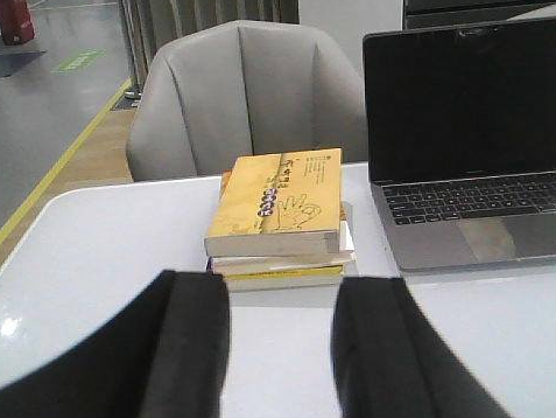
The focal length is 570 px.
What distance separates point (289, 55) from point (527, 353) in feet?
2.509

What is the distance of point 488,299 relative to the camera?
1.910ft

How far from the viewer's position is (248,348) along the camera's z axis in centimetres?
55.4

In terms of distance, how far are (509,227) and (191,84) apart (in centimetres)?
66.8

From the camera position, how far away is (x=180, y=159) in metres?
1.100

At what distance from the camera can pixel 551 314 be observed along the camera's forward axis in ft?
1.820

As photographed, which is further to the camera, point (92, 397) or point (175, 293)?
point (175, 293)

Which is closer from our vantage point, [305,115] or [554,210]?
[554,210]

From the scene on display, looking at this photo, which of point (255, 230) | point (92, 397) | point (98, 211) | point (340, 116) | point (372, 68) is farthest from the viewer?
point (340, 116)

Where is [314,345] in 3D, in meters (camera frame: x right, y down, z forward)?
(0.034, 0.128, 0.550)

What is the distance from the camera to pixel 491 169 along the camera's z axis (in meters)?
0.800

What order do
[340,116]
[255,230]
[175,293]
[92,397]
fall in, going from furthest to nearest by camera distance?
[340,116] > [255,230] > [175,293] > [92,397]

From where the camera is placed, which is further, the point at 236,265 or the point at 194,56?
the point at 194,56

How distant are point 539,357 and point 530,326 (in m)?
0.040

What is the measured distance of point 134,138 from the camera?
3.385ft

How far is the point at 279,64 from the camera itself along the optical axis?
1.121 metres

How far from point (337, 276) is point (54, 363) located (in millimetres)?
552

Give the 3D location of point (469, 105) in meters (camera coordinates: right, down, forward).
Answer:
(0.260, -0.140, 0.771)

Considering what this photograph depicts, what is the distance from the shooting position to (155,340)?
92 millimetres

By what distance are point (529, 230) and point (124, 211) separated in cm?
53.5

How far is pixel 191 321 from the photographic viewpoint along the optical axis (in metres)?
0.099

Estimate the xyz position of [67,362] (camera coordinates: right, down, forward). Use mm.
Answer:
(-29, 21, 82)
